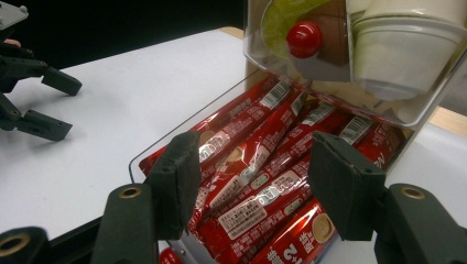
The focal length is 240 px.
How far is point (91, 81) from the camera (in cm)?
35.8
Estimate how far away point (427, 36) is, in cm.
10.6
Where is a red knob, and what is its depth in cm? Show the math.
Pixel: (304, 35)
Edges: (303, 21), (303, 57)
Size in pixels = 57 - 21 = 36 px
Physical size ≈ 1.7 cm
Distance = focal length · physical size / size in pixels = 240 · 1.7 / 36 = 11.3 cm
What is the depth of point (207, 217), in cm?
13.6
